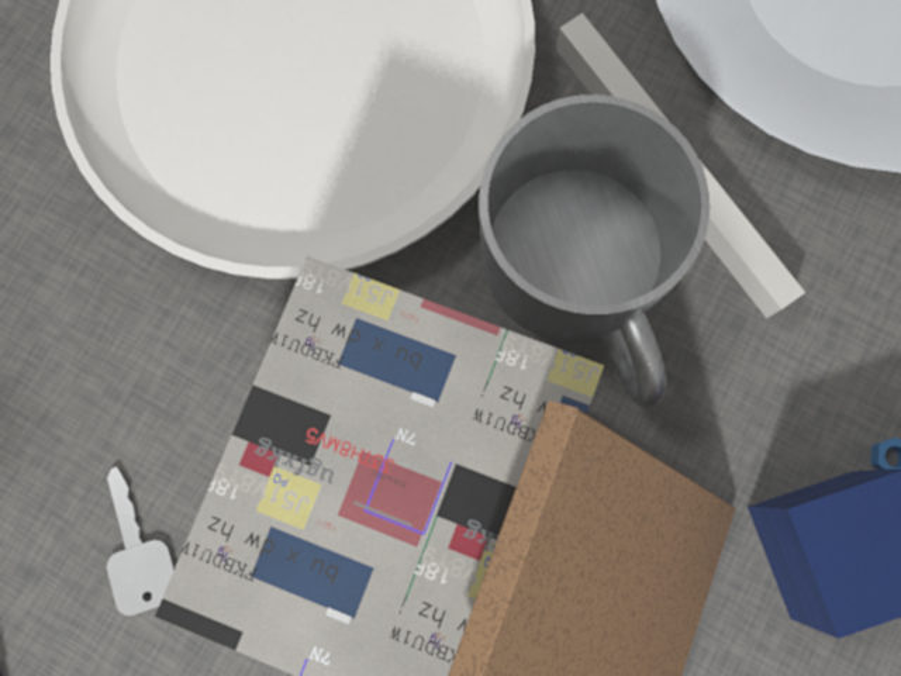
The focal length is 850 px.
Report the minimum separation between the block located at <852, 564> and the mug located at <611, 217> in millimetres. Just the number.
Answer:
54
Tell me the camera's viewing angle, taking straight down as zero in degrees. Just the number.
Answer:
10
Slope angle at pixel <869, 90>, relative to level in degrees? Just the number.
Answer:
20
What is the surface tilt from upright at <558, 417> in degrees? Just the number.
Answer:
55
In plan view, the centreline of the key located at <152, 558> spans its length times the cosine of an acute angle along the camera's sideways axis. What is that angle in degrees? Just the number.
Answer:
71
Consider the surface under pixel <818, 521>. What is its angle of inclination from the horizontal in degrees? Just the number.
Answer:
0
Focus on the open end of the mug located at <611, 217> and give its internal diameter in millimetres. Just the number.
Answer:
72
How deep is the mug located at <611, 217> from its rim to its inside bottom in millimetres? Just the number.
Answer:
60
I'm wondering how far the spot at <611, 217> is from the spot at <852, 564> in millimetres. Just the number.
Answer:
156
